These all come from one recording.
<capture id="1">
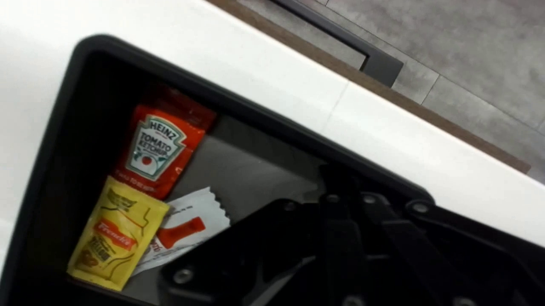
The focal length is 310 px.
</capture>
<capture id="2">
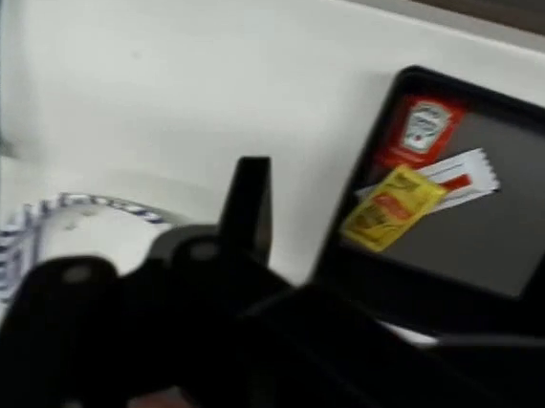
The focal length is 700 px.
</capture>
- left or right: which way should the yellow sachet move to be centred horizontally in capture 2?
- Left.
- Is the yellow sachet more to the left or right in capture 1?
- Left.
